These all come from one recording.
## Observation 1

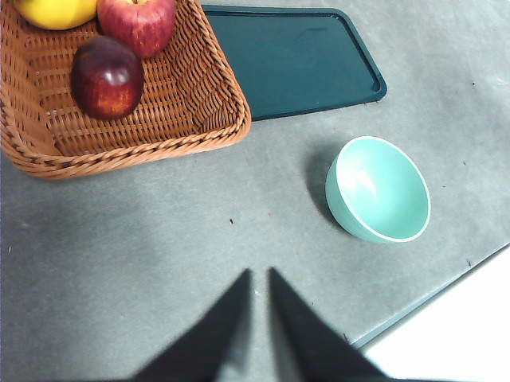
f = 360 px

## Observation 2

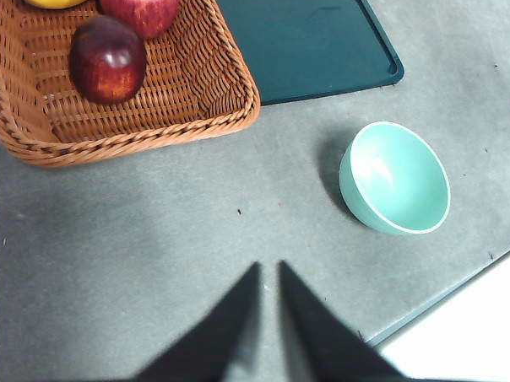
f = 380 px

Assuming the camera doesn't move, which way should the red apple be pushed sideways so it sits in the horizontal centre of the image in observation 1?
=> Right
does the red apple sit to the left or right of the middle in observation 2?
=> Left
